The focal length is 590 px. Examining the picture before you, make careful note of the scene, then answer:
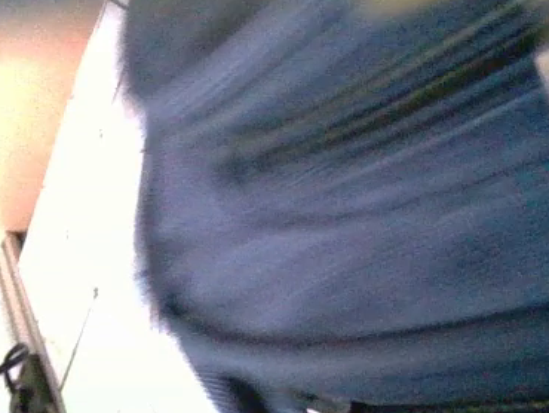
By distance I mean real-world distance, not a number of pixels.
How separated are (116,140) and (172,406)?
231mm

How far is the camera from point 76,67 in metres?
0.604

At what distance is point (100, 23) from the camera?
56.7 centimetres

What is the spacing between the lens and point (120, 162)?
1.544 feet

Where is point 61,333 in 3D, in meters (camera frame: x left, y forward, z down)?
(0.187, 0.516, 0.112)

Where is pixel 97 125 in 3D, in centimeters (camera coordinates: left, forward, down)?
(15.5, 52.8, -7.0)

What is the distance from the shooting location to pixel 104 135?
0.507 metres

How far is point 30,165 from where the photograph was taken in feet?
2.251

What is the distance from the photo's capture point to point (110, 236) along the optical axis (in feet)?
1.516

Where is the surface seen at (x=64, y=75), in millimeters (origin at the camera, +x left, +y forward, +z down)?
(219, 633, -136)

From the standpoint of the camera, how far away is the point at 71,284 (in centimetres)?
51.2

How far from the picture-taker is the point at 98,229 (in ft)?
1.592

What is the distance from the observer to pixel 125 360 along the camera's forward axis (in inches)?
15.88
